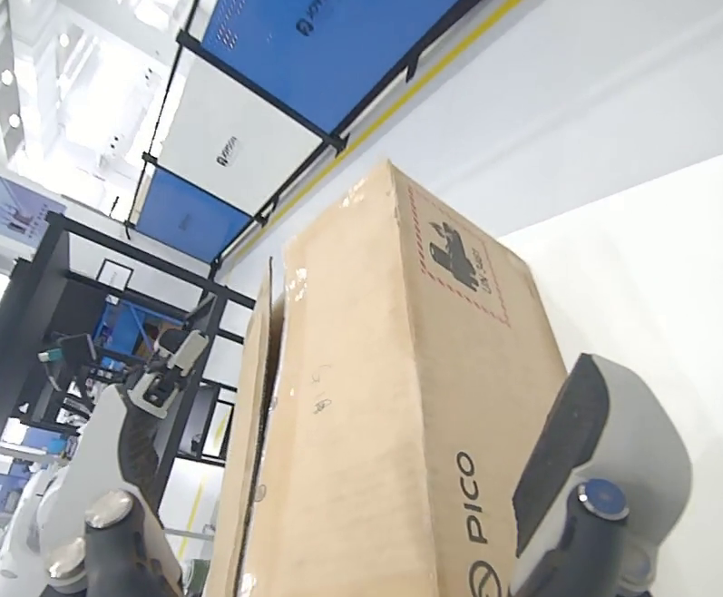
The camera sees the spot at pixel (308,241) at a depth of 1.2 feet.
Measured from the camera, the closer of the spot at pixel (660,4) and the spot at pixel (170,446) is the spot at pixel (170,446).
From the lens, the spot at pixel (264,5) is about 8.2 feet away.
Looking through the camera, the spot at pixel (335,149) is about 10.7 feet away.
Seen from the camera, the spot at pixel (579,49) lies at a depth of 5.0 feet.
